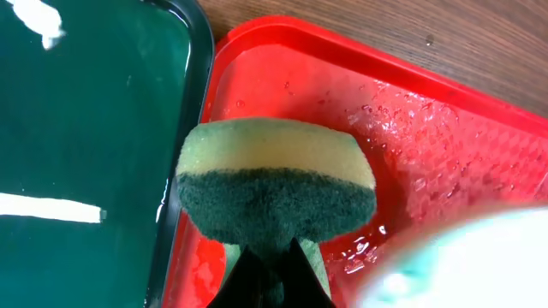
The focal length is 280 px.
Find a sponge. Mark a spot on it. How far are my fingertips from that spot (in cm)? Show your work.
Where the fingertips would meet: pixel (271, 253), depth ≈ 9.5 cm
Sponge: pixel (276, 180), depth ≈ 7.8 cm
Ahead = object depth − fingertip depth = 7.8 − 9.5 = -1.7 cm
Right of the fingertips ≈ 0.2 cm
Down from the fingertips ≈ -2.7 cm
Distance = √(ahead² + right² + down²) = √((-1.7)² + 0.2² + (-2.7)²) = 3.2 cm
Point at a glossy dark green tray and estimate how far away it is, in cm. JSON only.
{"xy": [104, 88], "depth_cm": 14.8}
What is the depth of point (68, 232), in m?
0.172
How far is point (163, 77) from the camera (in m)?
0.155
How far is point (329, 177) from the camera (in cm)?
8.3
